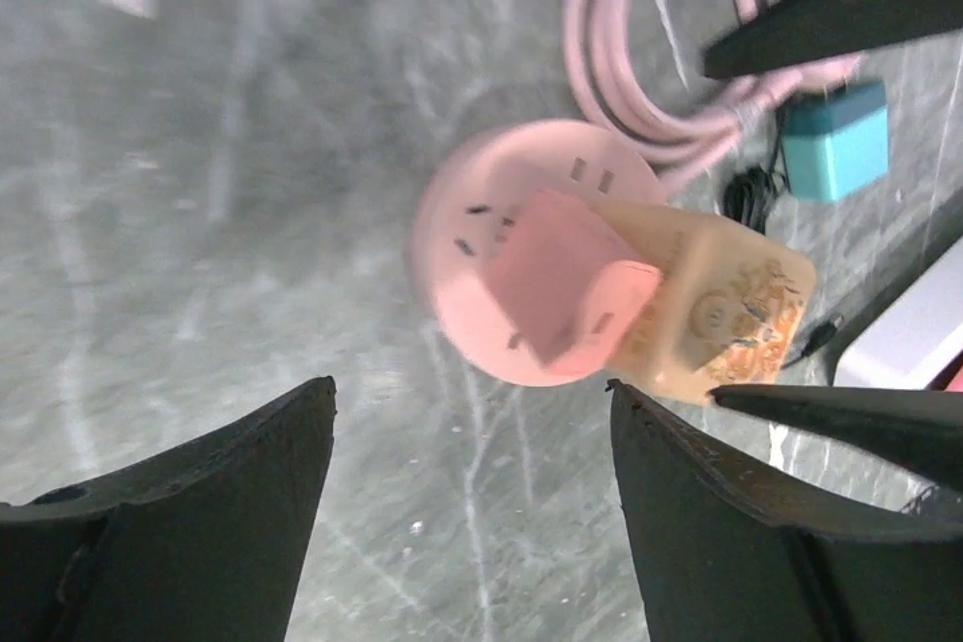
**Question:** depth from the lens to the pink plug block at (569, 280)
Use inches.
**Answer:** Approx. 6.5 in

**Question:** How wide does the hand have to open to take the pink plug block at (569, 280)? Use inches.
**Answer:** Approx. 2.0 in

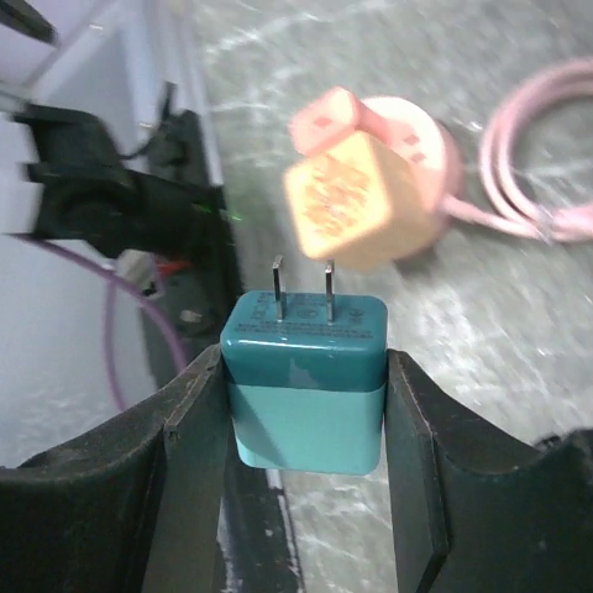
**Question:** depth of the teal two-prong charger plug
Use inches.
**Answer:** Approx. 5.0 in

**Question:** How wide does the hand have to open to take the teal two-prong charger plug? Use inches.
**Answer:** Approx. 1.5 in

